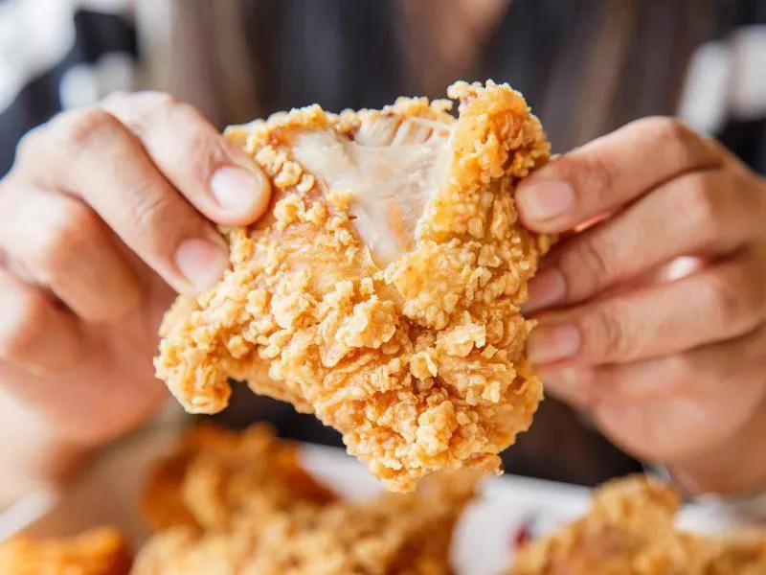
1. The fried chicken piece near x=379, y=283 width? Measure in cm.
~9.2 centimeters
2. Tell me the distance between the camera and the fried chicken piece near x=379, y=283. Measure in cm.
~30.2 centimeters
